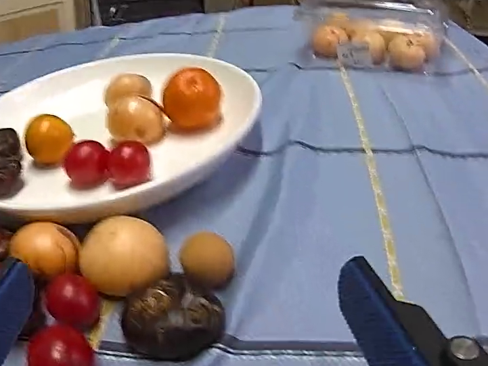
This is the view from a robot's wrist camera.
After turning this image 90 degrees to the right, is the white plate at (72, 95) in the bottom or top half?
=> Top
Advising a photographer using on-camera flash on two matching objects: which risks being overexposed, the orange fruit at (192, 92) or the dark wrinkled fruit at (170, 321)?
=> The dark wrinkled fruit
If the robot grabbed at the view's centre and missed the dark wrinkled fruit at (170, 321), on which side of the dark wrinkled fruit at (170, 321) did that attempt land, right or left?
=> Right
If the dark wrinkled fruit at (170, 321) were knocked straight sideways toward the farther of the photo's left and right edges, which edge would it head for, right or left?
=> Right
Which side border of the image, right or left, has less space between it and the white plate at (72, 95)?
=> Left
